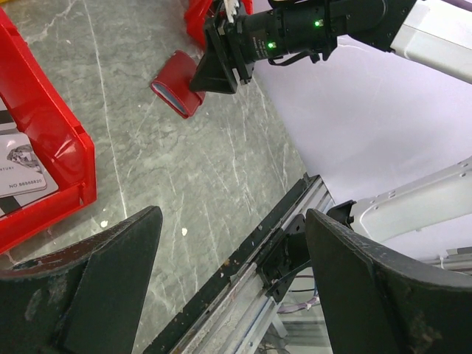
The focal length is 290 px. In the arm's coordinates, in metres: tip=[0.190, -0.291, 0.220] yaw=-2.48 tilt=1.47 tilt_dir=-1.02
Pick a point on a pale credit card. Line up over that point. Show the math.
Pale credit card: pixel (18, 176)
Going straight down, the gripper lands at: (79, 276)
Offset right in the picture ≈ -0.079 m
Offset up in the picture ≈ 0.069 m
Picture right, in the arm's axes = (cos(yaw), sin(yaw)) = (cos(-2.48), sin(-2.48)) = (-0.789, -0.614)
Picture up, in the arm's axes = (-sin(yaw), cos(yaw)) = (0.614, -0.789)
Move = offset right × picture right + offset up × picture up = -0.079 × (-0.789, -0.614) + 0.069 × (0.614, -0.789) = (0.105, -0.006) m
Goal = tip + move = (0.190, -0.291) + (0.105, -0.006) = (0.295, -0.297) m
Distance to move = √(0.105² + (-0.006)²) = 0.105 m
Lined up to begin with (within 0.02 m)? 0.105 ≥ 0.02, so no
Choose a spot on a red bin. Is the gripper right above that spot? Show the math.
Red bin: pixel (63, 144)
Going straight down, the gripper lands at: (79, 276)
Offset right in the picture ≈ -0.062 m
Offset up in the picture ≈ 0.093 m
Picture right, in the arm's axes = (cos(yaw), sin(yaw)) = (cos(-2.48), sin(-2.48)) = (-0.789, -0.614)
Picture up, in the arm's axes = (-sin(yaw), cos(yaw)) = (0.614, -0.789)
Move = offset right × picture right + offset up × picture up = -0.062 × (-0.789, -0.614) + 0.093 × (0.614, -0.789) = (0.106, -0.035) m
Goal = tip + move = (0.190, -0.291) + (0.106, -0.035) = (0.296, -0.326) m
Distance to move = √(0.106² + (-0.035)²) = 0.112 m
Lined up (within 0.02 m)? 0.112 ≥ 0.02, so no
